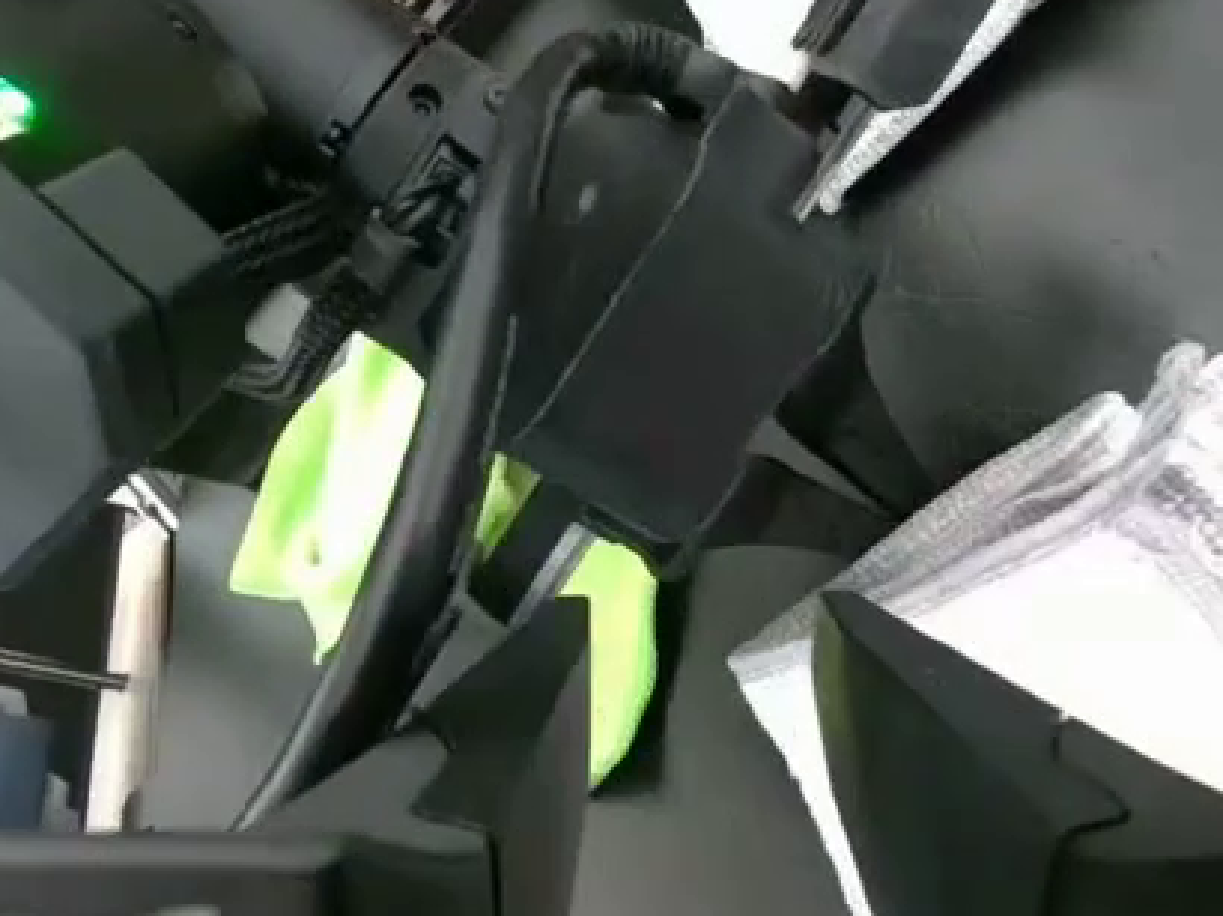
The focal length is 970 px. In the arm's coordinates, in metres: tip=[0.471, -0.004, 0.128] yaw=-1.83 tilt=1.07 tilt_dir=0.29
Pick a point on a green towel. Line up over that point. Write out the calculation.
Green towel: at (320, 505)
Going straight down, the gripper lands at: (1099, 779)
Error right in the picture: about -0.235 m
Error up in the picture: about 0.120 m
Picture right, in the arm's axes = (cos(yaw), sin(yaw)) = (cos(-1.83), sin(-1.83)) = (-0.256, -0.967)
Picture up, in the arm's axes = (-sin(yaw), cos(yaw)) = (0.967, -0.256)
Move = error right * picture right + error up * picture up = -0.235 * (-0.256, -0.967) + 0.120 * (0.967, -0.256) = (0.176, 0.197) m
Target = tip + move = (0.471, -0.004) + (0.176, 0.197) = (0.647, 0.193) m
Length of the move = sqrt(0.176^2 + 0.197^2) = 0.264 m
Already lined up (within 0.02 m)? 0.264 >= 0.02, so no
